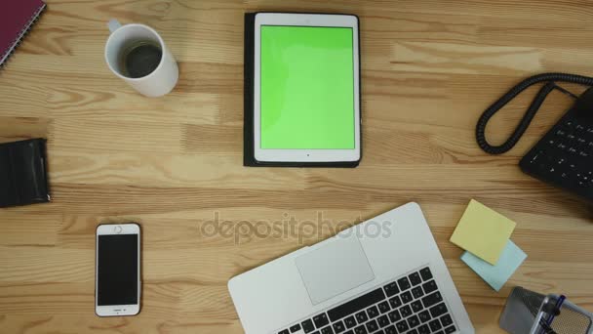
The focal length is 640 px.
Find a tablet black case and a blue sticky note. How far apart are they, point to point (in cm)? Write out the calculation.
Tablet black case: pixel (249, 109), depth ≈ 100.2 cm
Blue sticky note: pixel (499, 268), depth ≈ 100.9 cm
Offset in the image plane ≈ 46.9 cm
Depth offset = 100.9 - 100.2 = 0.7 cm
Total distance = sqrt(offset in the image plane^2 + depth offset^2) = sqrt(46.9^2 + 0.7^2) = 46.9 cm
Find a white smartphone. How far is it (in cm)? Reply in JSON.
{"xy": [117, 270], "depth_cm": 96.8}
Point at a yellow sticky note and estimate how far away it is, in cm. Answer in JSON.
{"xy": [483, 231], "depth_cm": 101.0}
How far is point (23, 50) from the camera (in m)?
0.992
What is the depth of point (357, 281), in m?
0.988
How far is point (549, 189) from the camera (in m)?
1.032
